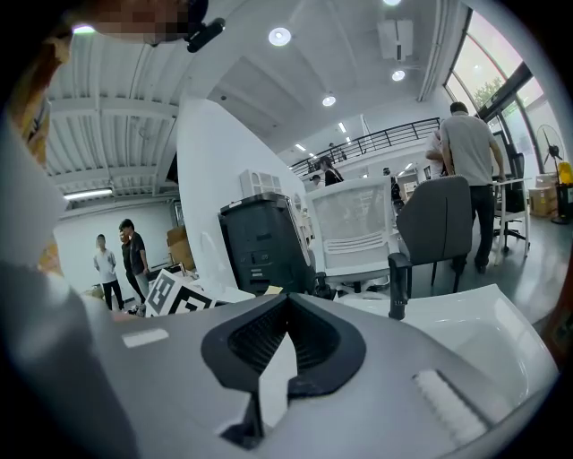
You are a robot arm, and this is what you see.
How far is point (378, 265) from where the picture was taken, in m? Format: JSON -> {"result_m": 0.608}
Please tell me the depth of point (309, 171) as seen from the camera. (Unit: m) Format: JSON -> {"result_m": 6.089}
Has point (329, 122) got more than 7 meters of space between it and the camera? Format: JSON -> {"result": false}
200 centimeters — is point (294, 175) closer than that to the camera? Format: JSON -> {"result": false}
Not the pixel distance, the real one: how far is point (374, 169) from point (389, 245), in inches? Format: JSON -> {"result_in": 217.8}
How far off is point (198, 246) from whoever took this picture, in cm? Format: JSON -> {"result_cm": 89.9}
